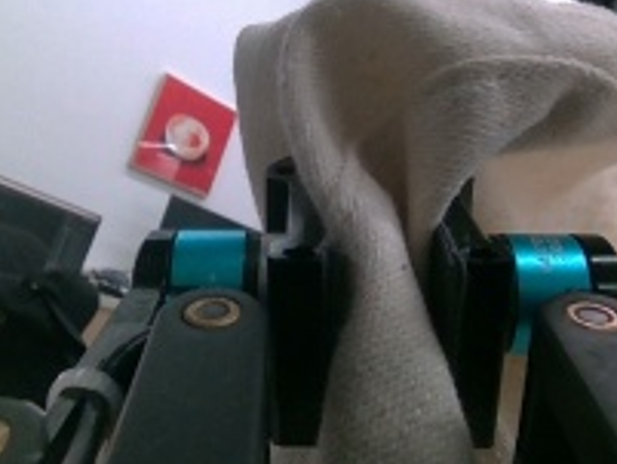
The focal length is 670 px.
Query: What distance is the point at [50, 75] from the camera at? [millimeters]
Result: ~2820 mm
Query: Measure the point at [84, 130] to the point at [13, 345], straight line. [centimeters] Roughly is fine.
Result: ~175 cm
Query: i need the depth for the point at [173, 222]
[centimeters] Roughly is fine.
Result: ~325 cm
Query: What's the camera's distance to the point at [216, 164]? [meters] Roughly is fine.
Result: ~3.50 m
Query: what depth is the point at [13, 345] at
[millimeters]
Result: ~1408 mm
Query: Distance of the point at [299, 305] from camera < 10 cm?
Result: yes
